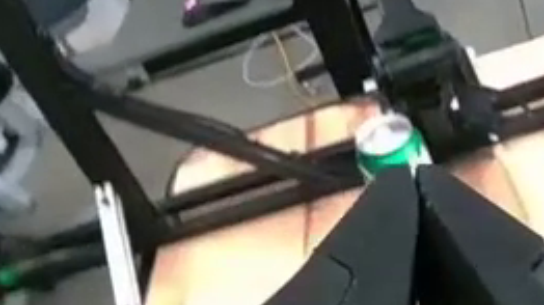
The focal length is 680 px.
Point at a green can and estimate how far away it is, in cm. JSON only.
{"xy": [391, 146], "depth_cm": 61.2}
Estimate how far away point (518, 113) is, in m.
0.76
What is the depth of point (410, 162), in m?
0.61
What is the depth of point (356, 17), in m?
1.19
